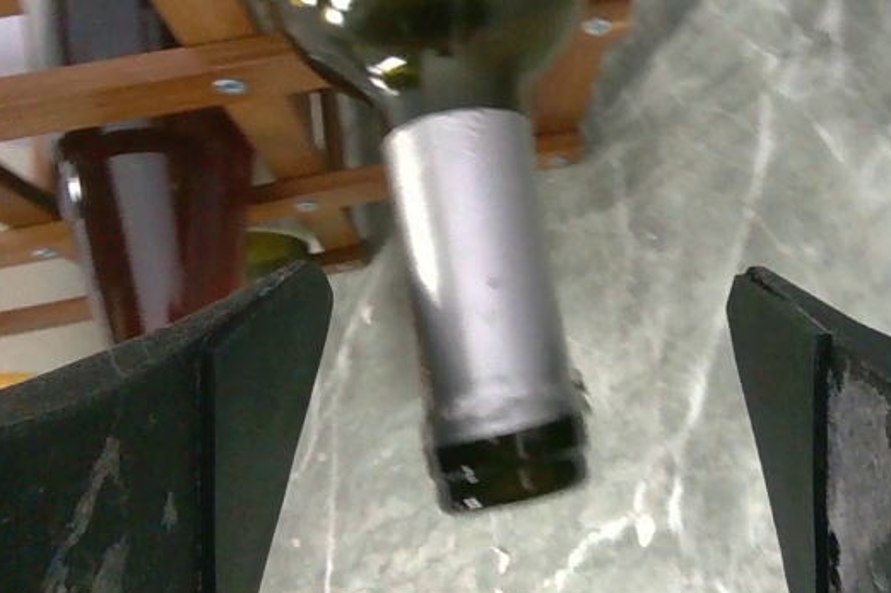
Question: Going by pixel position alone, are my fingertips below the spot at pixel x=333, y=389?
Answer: No

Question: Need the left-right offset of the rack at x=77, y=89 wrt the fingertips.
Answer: Left: 5 inches

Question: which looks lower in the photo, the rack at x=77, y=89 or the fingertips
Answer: The fingertips

